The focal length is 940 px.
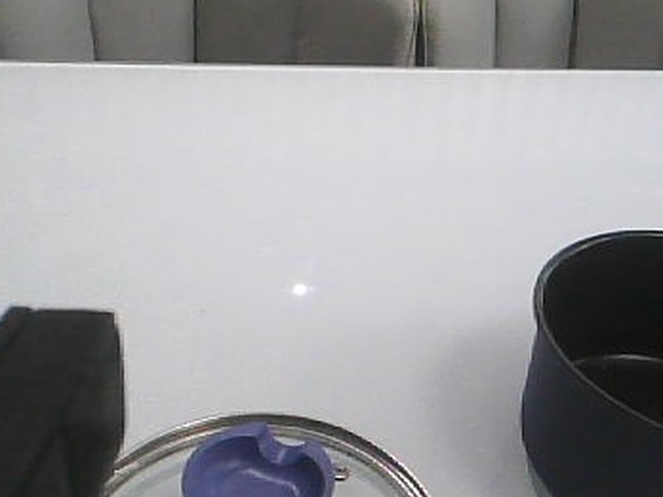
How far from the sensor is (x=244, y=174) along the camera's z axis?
0.715 meters

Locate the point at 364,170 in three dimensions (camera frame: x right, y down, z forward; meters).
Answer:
(0.026, -0.061, 0.733)

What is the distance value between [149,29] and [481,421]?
28.61 inches

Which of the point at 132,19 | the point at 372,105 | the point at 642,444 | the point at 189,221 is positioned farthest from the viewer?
the point at 132,19

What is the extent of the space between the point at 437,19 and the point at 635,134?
32.4cm

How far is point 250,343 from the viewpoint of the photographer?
1.813ft

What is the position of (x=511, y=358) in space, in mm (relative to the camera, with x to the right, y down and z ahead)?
(105, 65, 550)

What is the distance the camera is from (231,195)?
0.691 m

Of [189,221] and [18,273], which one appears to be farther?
[189,221]

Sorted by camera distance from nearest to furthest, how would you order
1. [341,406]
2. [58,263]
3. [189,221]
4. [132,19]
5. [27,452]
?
[27,452] < [341,406] < [58,263] < [189,221] < [132,19]

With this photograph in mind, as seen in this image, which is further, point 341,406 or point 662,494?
point 341,406

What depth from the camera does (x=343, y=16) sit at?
1.064m

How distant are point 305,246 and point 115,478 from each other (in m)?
0.229

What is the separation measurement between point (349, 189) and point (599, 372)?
0.817 feet

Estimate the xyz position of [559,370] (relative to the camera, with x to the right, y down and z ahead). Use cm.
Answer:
(10.2, 5.4, 41.9)

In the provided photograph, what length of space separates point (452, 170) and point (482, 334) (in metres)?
0.208

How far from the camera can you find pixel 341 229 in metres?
0.660

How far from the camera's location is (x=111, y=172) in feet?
2.314

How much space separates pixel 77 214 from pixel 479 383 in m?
0.301

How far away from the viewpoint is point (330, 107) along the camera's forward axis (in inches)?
32.32

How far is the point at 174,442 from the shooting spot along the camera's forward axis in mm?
474

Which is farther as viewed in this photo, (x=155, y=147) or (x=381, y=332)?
(x=155, y=147)

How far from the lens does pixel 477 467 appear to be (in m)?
0.480
